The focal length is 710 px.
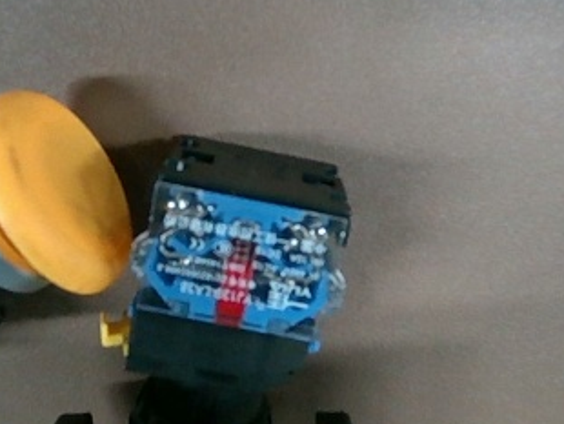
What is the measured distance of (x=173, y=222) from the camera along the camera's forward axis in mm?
118

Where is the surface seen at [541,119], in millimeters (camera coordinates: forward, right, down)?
(138, 50, -18)

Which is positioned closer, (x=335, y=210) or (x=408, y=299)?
(x=335, y=210)

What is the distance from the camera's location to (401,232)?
0.484ft

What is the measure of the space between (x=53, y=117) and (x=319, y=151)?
0.051m

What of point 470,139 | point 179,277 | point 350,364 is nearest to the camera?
point 179,277

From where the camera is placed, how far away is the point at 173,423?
13.1cm

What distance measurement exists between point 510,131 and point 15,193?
3.64 inches

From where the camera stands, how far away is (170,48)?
0.436ft

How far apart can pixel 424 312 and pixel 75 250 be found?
77 mm

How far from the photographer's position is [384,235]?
5.82 inches

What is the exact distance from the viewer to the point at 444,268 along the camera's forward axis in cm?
15.0

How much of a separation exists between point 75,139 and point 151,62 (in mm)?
21

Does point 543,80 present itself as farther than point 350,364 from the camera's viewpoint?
No

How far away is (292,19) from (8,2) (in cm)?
5.4

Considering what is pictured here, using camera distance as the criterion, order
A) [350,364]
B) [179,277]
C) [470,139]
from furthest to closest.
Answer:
1. [350,364]
2. [470,139]
3. [179,277]

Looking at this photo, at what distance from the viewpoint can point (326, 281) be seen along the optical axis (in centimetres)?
12.1

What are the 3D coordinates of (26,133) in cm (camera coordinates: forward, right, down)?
(11.6, -4.3, -1.3)

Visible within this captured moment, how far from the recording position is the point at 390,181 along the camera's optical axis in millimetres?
143

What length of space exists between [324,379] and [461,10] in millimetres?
85

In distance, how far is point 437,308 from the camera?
154mm

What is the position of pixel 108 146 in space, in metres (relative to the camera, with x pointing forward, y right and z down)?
(0.141, -0.035, -0.013)

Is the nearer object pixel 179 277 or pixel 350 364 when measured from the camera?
pixel 179 277
